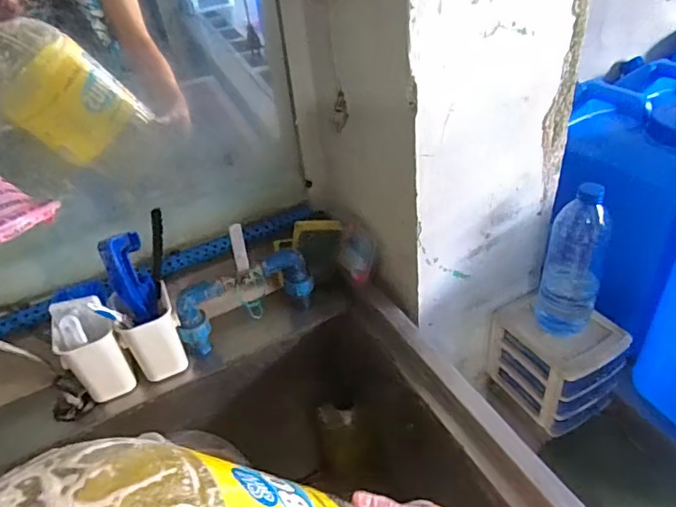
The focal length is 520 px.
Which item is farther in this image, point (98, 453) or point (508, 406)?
point (508, 406)

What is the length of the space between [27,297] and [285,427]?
1.613ft

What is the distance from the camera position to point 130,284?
67.0cm

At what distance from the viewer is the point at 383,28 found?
21.93 inches

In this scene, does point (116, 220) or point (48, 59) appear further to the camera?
point (48, 59)

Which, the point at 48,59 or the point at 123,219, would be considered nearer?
the point at 123,219

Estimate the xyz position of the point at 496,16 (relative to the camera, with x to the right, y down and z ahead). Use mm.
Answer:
(169, -252, 549)

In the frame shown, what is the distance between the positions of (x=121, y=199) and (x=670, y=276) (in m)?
0.80

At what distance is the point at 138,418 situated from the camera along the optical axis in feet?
2.39

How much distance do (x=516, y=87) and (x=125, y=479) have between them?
1.880 feet

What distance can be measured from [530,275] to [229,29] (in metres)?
2.36

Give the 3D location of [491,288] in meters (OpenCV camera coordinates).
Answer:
(0.241, 0.055, 0.808)

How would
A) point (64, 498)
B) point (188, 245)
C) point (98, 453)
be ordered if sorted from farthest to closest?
point (188, 245)
point (98, 453)
point (64, 498)

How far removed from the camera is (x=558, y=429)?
0.82 m

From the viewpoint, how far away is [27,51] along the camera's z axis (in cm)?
103.2

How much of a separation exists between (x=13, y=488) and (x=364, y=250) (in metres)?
0.55

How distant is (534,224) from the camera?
2.564 feet

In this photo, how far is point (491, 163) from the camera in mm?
673

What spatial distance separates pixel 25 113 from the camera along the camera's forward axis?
1047 millimetres

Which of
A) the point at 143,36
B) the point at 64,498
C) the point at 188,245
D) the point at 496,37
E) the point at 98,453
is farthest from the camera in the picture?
the point at 143,36

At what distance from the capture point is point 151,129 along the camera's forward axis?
3.963 feet

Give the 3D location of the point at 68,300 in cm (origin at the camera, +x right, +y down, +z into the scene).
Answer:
(-34.1, 5.9, 66.8)

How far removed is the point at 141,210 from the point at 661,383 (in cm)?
82.9
